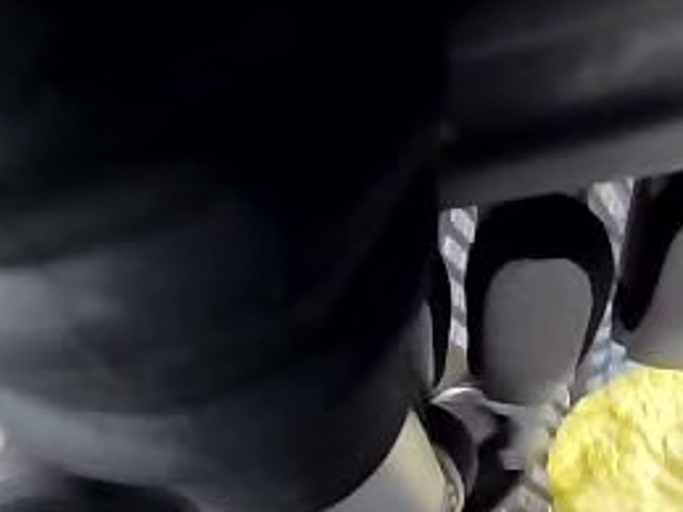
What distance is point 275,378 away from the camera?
0.07 meters

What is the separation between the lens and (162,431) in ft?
0.24

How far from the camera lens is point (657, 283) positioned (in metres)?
0.10

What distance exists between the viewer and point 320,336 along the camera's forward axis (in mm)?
68

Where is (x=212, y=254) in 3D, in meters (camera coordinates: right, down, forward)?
(-0.009, 0.000, 0.058)

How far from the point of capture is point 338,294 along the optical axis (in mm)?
67

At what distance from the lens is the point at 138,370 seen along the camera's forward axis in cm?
6.5

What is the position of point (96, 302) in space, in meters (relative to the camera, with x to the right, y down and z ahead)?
(-0.018, 0.004, 0.060)

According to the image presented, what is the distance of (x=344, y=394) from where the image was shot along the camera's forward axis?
0.08 meters

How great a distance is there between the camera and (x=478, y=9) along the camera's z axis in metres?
0.07

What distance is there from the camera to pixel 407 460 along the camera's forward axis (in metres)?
0.11

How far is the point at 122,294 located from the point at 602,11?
0.04 metres

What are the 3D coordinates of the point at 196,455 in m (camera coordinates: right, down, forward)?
(-0.014, 0.019, 0.076)
